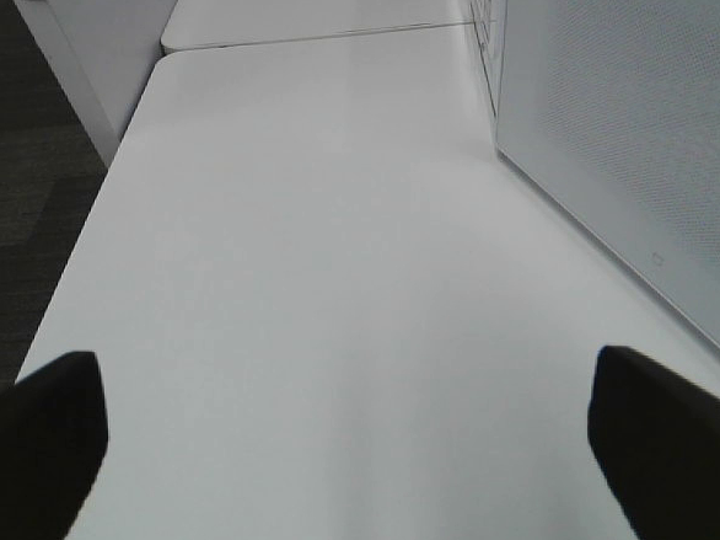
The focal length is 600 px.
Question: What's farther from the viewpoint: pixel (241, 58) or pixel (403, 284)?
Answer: pixel (241, 58)

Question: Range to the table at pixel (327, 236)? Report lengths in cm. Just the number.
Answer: 48.6

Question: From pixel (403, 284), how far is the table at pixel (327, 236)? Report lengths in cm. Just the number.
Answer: 7.9

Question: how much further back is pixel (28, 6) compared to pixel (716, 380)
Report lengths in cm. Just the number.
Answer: 12.6

